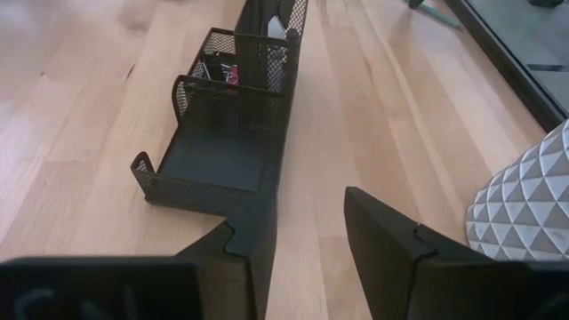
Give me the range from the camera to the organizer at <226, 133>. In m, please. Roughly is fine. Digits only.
0.28
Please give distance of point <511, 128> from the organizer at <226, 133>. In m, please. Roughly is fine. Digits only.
0.33
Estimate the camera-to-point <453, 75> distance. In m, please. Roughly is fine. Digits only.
0.38
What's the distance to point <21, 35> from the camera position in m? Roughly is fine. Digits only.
0.34
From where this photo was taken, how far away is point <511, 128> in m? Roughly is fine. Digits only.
0.33
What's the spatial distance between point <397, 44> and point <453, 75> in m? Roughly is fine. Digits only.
0.09
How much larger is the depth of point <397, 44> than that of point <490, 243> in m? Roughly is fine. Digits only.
0.19
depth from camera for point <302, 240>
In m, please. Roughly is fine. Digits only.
0.23
